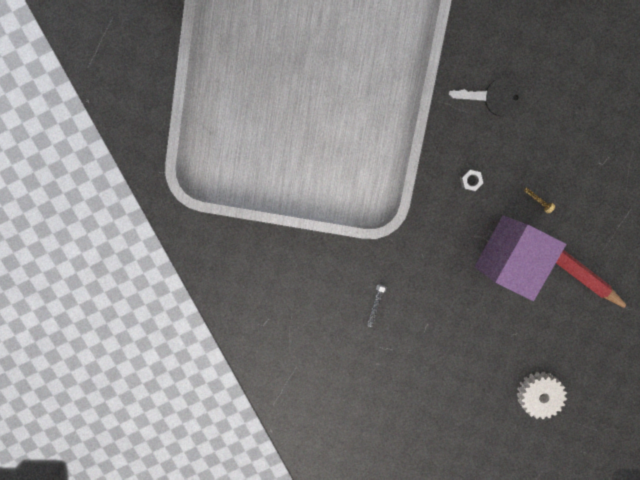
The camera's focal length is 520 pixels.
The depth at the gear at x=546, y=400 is 380 millimeters.
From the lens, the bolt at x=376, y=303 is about 366 millimeters away.
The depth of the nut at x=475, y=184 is 353 millimeters.
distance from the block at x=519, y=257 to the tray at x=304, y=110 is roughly 167 millimeters
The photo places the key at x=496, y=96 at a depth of 343 millimeters.
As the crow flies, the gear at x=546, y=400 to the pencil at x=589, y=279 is 95 millimeters.
